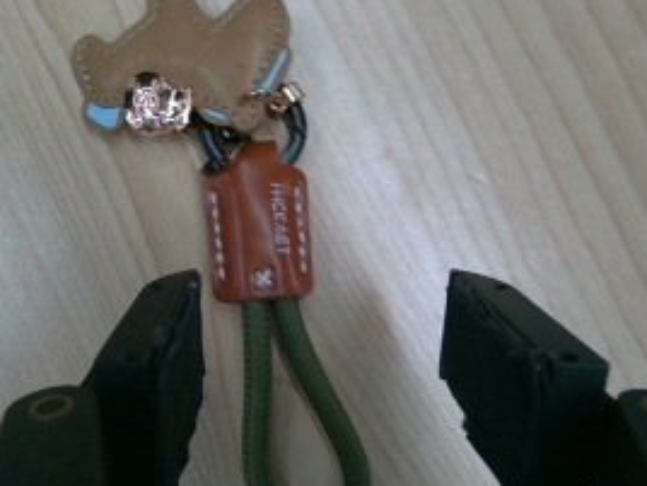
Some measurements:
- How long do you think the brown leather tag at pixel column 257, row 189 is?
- ~3.8 centimetres
